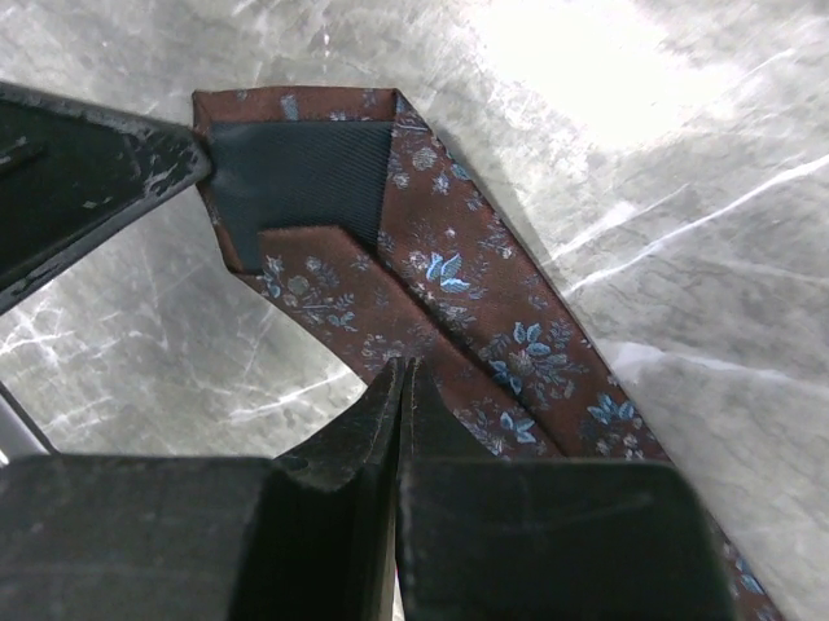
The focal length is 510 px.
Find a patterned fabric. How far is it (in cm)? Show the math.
Location: (450, 291)
Edge pixels: (338, 355), (500, 219)
Apparent size = √((500 - 338)² + (355 - 219)²) = 212 px
True size ≈ 7.3 cm
Depth = focal length × true size / apparent size = 510 × 7.3 / 212 = 17.6 cm
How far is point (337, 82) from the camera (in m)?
0.170
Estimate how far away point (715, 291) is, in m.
0.142
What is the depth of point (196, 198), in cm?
20.3
